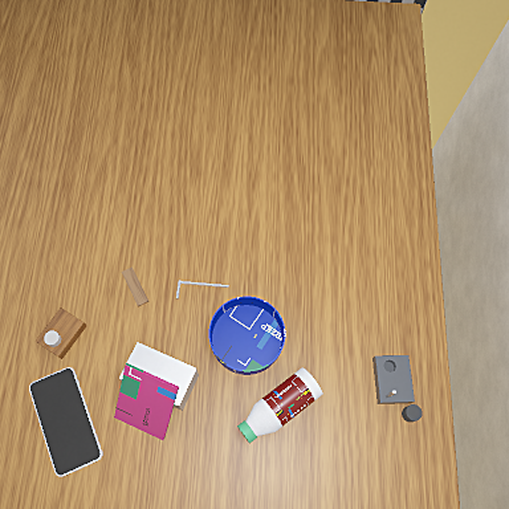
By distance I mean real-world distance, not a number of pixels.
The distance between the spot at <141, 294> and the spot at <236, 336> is 16.5 cm.
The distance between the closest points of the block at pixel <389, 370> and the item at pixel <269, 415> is 8.5 cm.
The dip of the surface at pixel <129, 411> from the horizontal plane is 52 degrees.
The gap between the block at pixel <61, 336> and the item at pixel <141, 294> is 8.3 cm.
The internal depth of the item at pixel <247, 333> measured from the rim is 3.6 cm.
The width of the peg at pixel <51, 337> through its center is 2.2 cm.
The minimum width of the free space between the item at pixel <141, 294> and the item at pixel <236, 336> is 11.0 cm.
